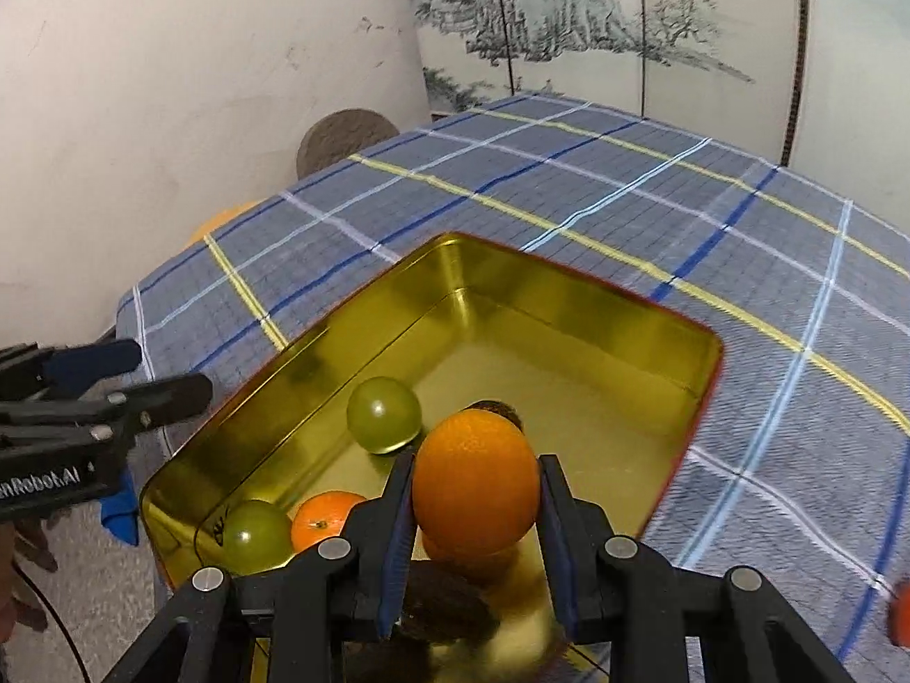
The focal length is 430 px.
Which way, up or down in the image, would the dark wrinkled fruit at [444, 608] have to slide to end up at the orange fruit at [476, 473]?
up
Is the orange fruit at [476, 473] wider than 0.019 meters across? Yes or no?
yes
